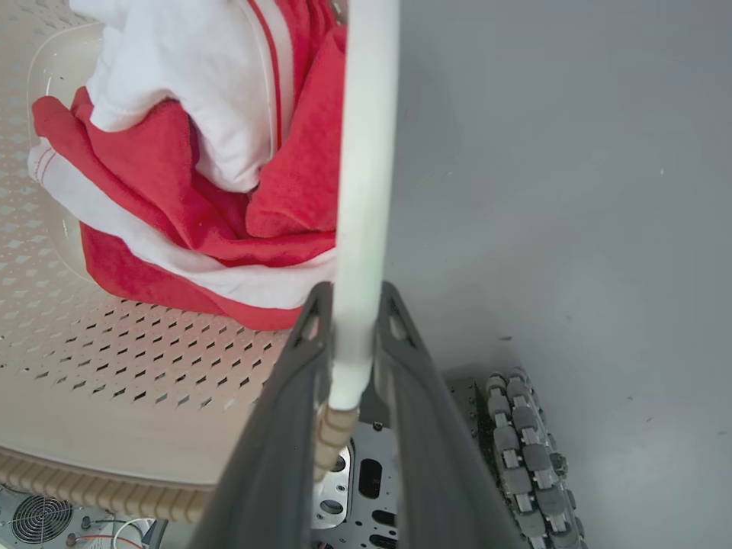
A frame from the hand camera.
viewer distance to pixel 655,154:
35 cm.
pixel 646,258 distance from lens:
38 cm.
pixel 665,149 z distance from camera:
35 cm.
pixel 188,149 distance from viewpoint:
19 cm.
pixel 695,200 distance from viewpoint:
36 cm.
depth margin pixel 484,246 over pixel 415,24:
6 cm.
